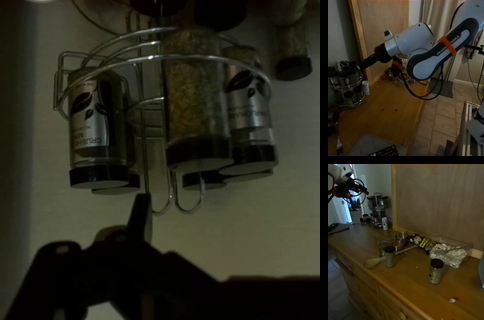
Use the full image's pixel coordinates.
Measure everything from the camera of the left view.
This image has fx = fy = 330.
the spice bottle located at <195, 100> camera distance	205 millimetres
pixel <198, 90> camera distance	206 millimetres
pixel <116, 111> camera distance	262 millimetres
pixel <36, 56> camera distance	365 millimetres
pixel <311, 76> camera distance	428 millimetres
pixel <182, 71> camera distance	209 millimetres
